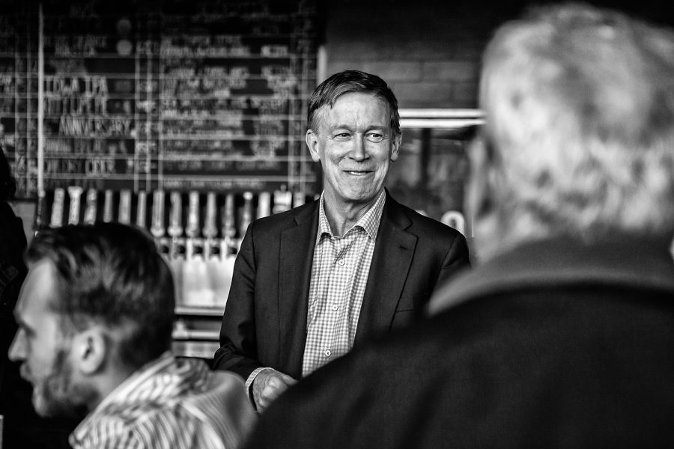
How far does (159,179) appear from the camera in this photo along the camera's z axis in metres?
4.43

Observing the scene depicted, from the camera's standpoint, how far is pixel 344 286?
204 centimetres

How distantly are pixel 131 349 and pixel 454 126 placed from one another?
10.9ft

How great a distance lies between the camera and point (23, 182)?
4.43 meters

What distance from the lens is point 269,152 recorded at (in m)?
4.37

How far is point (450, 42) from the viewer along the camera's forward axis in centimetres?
438

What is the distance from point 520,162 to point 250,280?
1.41m

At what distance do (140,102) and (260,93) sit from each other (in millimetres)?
685

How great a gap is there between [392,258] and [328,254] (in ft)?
0.59

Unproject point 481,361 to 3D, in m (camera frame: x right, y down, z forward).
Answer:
(0.13, 0.12, 0.70)

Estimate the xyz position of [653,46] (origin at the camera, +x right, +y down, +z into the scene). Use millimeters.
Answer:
(325, -183, 819)

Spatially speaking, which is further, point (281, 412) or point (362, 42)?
point (362, 42)

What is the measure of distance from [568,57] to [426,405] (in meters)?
0.36

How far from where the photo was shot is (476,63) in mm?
4398

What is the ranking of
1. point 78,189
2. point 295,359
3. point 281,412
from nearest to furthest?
1. point 281,412
2. point 295,359
3. point 78,189

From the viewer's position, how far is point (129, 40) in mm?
4500

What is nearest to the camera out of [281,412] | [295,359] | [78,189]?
[281,412]

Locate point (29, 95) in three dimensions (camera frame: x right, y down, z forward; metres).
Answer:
(-1.74, -0.73, 4.51)

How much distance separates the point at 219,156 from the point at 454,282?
3.74 m

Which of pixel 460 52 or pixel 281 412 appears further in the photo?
pixel 460 52

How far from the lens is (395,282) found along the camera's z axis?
2.01 meters

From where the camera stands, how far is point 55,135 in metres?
4.47

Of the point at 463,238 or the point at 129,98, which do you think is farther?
the point at 129,98
